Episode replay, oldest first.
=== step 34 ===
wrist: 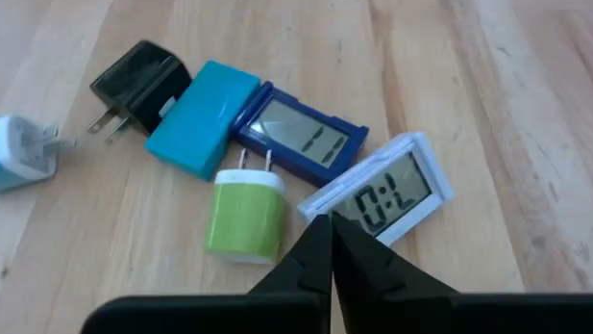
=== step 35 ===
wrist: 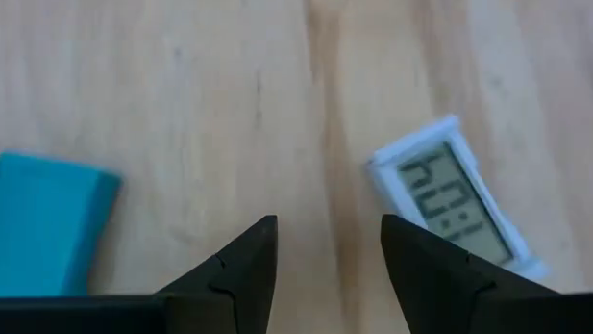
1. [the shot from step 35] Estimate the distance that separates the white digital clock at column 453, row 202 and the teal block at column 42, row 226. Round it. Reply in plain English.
Straight line: 14 cm.
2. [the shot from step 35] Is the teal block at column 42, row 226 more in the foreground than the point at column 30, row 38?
yes
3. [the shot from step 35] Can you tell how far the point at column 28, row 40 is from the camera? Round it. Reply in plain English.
13 cm.
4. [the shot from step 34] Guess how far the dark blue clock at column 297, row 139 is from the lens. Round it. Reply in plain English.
About 16 cm.
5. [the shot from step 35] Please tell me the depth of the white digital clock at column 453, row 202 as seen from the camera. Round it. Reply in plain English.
11 cm from the camera.
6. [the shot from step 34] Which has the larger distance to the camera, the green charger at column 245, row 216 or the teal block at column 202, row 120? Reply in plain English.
The teal block, it's more distant.
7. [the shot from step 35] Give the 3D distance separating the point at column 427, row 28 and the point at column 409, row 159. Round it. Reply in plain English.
Looks like 6 cm.
